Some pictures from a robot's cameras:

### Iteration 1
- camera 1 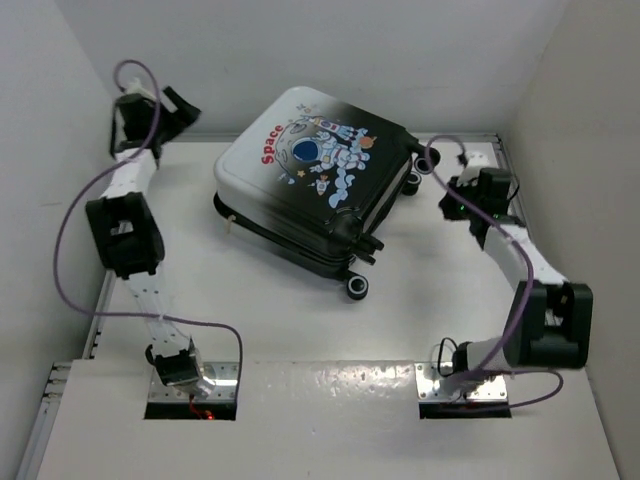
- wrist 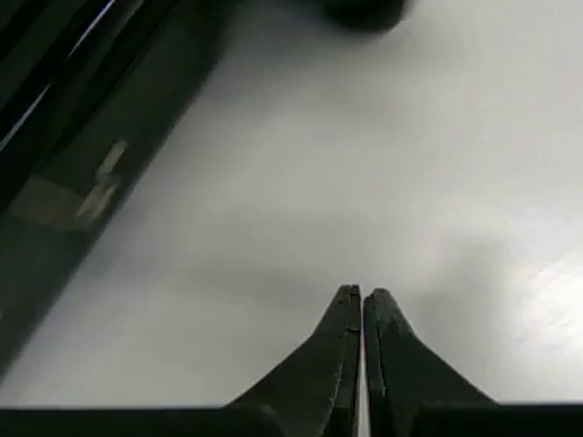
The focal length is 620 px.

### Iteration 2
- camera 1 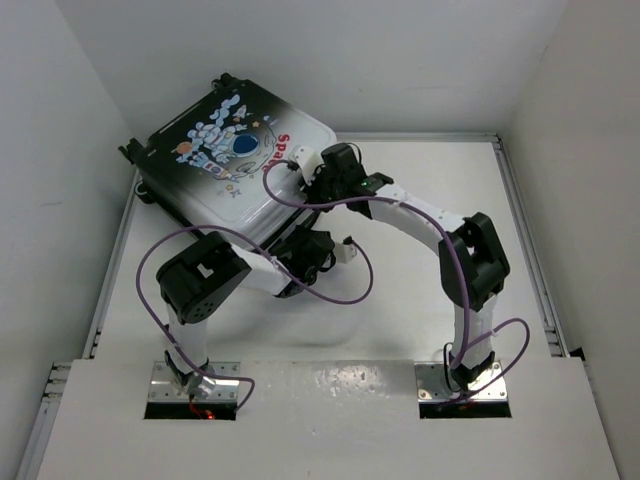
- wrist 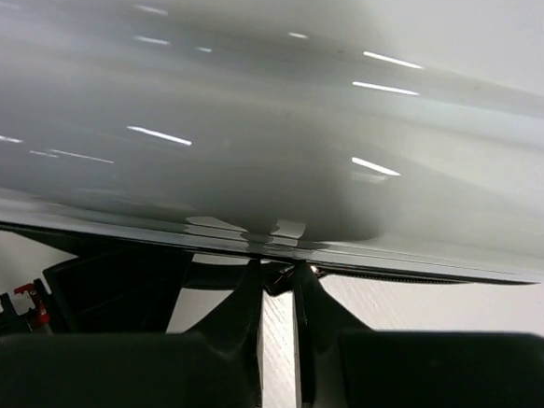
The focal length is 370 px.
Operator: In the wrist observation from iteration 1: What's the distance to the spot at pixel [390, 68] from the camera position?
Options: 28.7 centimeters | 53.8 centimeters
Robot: 28.7 centimeters
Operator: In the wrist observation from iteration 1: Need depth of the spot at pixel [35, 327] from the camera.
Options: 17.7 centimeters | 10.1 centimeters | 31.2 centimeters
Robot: 31.2 centimeters
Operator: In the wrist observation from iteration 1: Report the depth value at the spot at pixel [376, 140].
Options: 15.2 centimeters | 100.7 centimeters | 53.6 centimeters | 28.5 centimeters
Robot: 28.5 centimeters
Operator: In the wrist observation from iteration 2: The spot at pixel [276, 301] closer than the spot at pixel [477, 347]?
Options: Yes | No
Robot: No
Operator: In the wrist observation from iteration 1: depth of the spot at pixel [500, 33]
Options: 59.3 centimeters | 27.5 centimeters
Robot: 27.5 centimeters
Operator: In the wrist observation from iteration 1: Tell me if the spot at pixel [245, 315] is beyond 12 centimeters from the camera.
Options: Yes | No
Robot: Yes
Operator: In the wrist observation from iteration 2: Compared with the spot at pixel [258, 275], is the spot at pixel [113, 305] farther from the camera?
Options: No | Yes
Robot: Yes
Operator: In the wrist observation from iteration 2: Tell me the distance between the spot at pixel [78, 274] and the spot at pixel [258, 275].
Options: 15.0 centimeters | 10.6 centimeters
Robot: 10.6 centimeters
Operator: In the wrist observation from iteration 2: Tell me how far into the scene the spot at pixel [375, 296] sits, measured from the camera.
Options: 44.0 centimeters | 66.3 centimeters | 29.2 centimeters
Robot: 29.2 centimeters
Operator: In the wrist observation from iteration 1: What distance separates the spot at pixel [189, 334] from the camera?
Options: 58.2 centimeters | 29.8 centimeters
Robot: 29.8 centimeters
